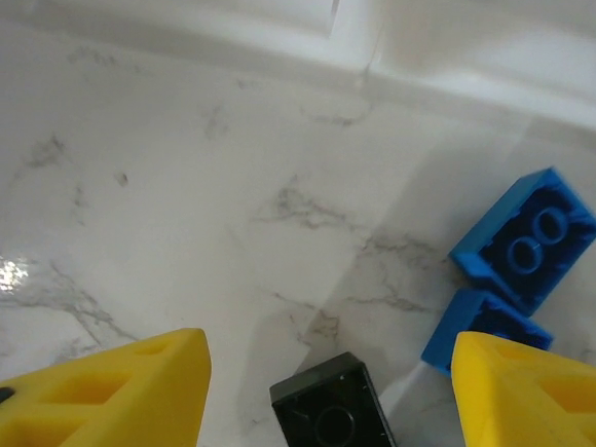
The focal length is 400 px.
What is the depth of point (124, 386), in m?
0.067
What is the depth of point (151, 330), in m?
0.139
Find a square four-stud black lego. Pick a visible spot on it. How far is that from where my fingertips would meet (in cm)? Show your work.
Where the fingertips would meet: pixel (331, 350), depth ~ 9.5 cm
Square four-stud black lego: pixel (336, 432), depth ~ 12.6 cm
Forward = object depth - fingertip depth = 12.6 - 9.5 = 3.1 cm
Right of the fingertips ~ 0.2 cm
Down from the fingertips ~ 3.5 cm
Straight-line distance = sqrt(forward**2 + right**2 + down**2) = sqrt(3.1**2 + 0.2**2 + 3.5**2) = 4.7 cm
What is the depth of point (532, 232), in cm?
14.8
